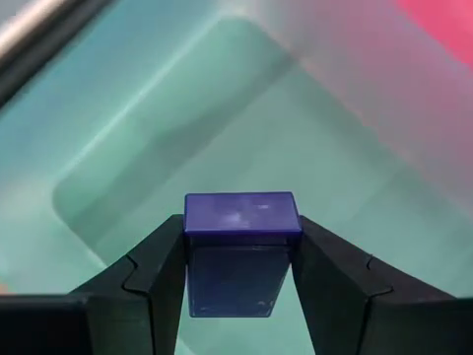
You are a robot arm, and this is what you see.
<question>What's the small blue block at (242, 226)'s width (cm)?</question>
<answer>It's about 3.0 cm across.</answer>
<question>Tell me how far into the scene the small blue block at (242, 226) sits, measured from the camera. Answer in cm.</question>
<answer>The camera is 9.4 cm from the small blue block at (242, 226).</answer>
